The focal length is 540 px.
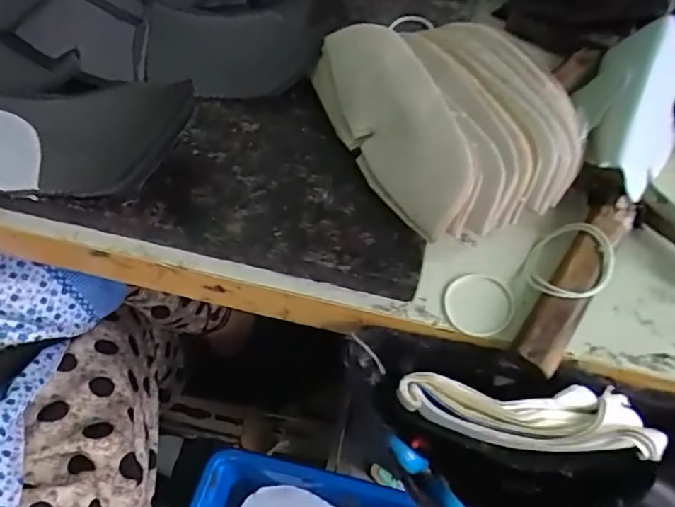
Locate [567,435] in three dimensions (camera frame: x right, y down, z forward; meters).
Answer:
(0.117, 0.093, 0.278)

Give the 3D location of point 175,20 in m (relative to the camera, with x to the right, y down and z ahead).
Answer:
(-0.123, -0.177, 0.414)

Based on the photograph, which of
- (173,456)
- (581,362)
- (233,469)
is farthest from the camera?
(173,456)

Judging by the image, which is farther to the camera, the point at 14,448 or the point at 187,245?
the point at 14,448

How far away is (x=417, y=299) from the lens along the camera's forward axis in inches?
13.08

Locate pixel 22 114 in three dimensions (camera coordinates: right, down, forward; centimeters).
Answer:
(-19.4, -8.6, 33.6)

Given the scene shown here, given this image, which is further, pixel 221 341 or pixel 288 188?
pixel 221 341

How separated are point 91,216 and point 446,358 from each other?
23.6 centimetres

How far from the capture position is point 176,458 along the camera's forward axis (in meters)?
1.02

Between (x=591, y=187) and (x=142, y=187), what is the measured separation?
0.30 m

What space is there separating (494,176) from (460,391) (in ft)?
0.41

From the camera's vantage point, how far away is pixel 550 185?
13.37 inches

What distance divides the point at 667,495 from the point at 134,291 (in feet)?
2.06

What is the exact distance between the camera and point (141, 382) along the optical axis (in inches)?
21.03

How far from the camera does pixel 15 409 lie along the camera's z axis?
0.38 meters

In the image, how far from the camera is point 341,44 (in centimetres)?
37.9

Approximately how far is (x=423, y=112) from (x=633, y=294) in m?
0.17

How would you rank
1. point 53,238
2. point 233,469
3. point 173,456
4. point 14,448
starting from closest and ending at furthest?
point 53,238, point 14,448, point 233,469, point 173,456

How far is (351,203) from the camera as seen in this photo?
346mm

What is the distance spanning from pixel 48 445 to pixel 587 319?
38.6cm

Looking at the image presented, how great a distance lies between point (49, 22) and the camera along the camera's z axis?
1.264 feet

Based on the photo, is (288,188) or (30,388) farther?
(30,388)

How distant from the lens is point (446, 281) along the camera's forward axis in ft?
1.13
